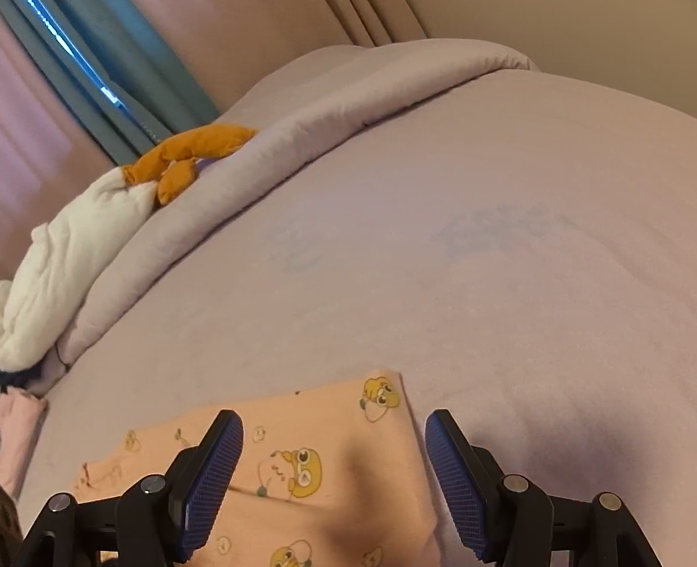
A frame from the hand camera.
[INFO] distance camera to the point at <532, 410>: 0.142 metres
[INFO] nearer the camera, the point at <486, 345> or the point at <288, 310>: the point at <486, 345>
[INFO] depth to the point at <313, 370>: 0.230 metres
